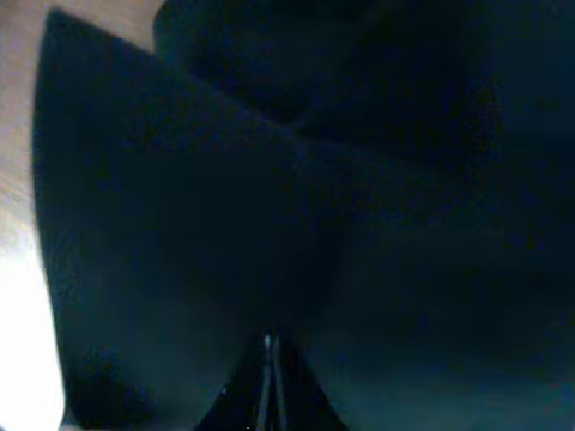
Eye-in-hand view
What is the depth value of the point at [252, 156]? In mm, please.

Roughly 191 millimetres.

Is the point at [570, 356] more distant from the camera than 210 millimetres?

No.

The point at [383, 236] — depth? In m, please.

Roughly 0.170 metres.

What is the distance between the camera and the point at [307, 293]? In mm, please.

Roughly 191 millimetres.

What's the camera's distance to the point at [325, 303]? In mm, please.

Roughly 187 millimetres.

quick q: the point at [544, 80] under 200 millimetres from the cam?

Yes.

